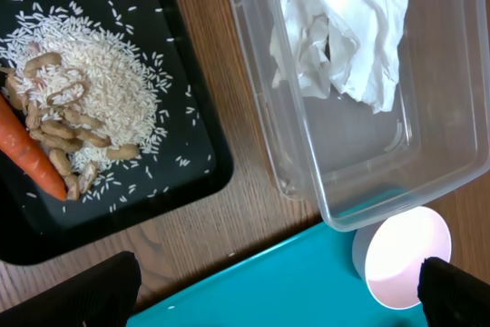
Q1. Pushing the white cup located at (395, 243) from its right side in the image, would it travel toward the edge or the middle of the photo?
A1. the middle

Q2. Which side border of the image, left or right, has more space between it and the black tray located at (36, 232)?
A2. right

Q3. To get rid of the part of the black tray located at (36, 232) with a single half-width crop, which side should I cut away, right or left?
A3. left

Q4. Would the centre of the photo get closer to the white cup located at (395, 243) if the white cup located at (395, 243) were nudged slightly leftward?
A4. yes

